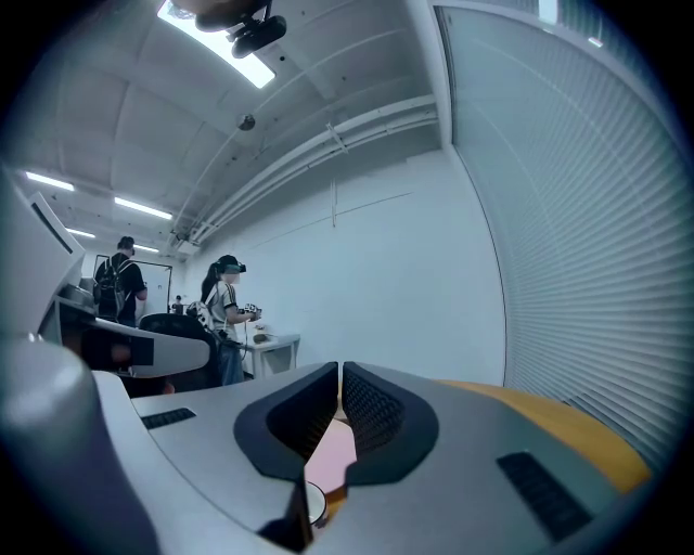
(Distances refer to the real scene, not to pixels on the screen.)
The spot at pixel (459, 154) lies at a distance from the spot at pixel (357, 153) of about 4.4 feet.
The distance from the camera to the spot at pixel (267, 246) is 7.7 feet.
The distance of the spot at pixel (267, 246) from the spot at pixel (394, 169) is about 6.7 feet.
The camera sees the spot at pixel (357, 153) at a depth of 6.2 feet.
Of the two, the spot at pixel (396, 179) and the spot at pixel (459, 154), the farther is the spot at pixel (396, 179).
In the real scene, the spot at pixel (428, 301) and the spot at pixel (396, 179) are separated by 4.3 feet, point to point.
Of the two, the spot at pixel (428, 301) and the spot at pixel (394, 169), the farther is the spot at pixel (394, 169).
